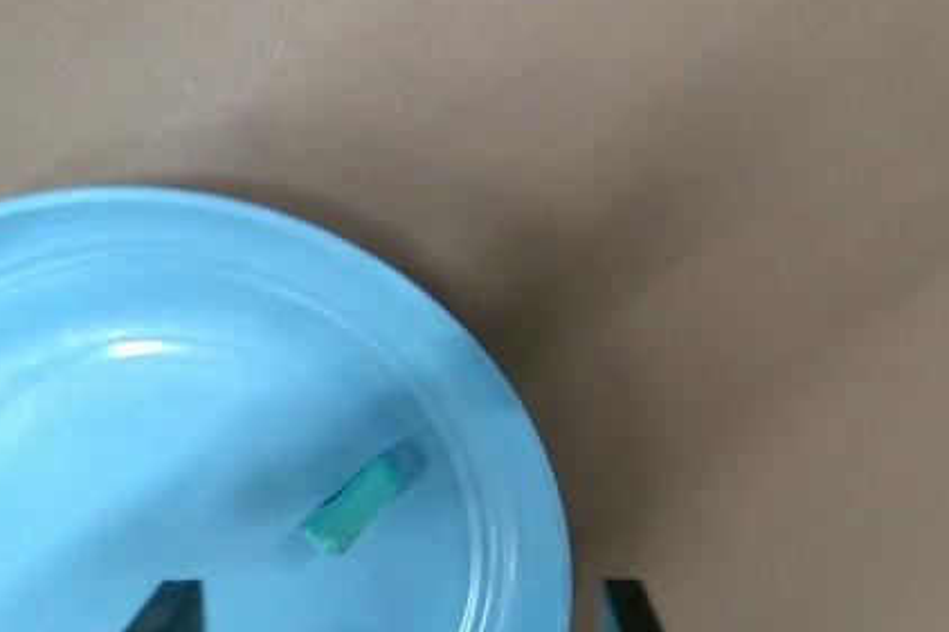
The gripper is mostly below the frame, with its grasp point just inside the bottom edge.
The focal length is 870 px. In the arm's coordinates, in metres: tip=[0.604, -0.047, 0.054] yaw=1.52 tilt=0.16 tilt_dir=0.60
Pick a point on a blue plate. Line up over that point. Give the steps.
Blue plate: at (68, 399)
Going straight down, the gripper lands at: (395, 496)
Gap right in the image ≈ -0.077 m
Gap up in the image ≈ 0.027 m
Image right, in the arm's axes = (cos(yaw), sin(yaw)) = (cos(1.52), sin(1.52)) = (0.051, 0.999)
Image up, in the arm's axes = (-sin(yaw), cos(yaw)) = (-0.999, 0.051)
Move = gap right × image right + gap up × image up = -0.077 × (0.051, 0.999) + 0.027 × (-0.999, 0.051) = (-0.031, -0.076) m
New position = tip + move = (0.604, -0.047) + (-0.031, -0.076) = (0.573, -0.123) m
Distance to move = √((-0.031)² + (-0.076)²) = 0.082 m
Already lined up (within 0.02 m)? 0.082 ≥ 0.02, so no
